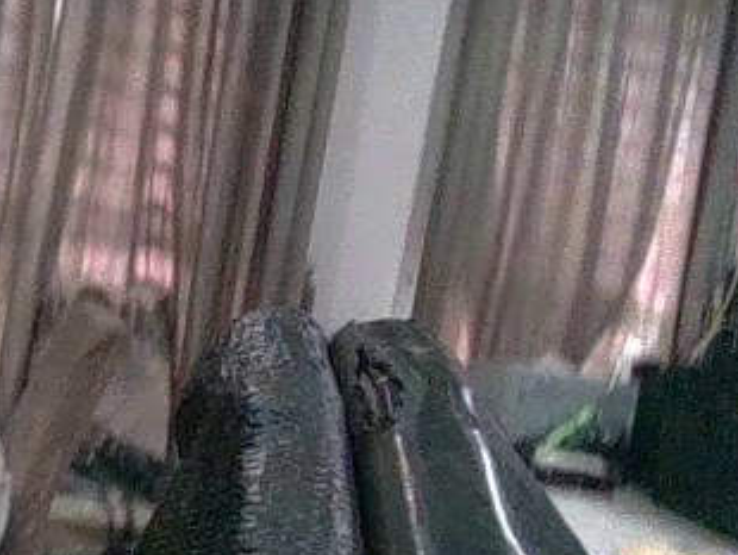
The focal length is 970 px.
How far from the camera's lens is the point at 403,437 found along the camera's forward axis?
7.4cm

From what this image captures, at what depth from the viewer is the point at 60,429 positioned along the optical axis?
138.3 cm

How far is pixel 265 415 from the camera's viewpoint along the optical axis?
7.0cm

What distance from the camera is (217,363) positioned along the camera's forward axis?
0.259 feet

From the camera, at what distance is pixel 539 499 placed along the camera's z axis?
73 millimetres

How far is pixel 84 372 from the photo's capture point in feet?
4.567

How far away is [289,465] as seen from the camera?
0.216 feet

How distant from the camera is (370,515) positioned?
0.223 ft
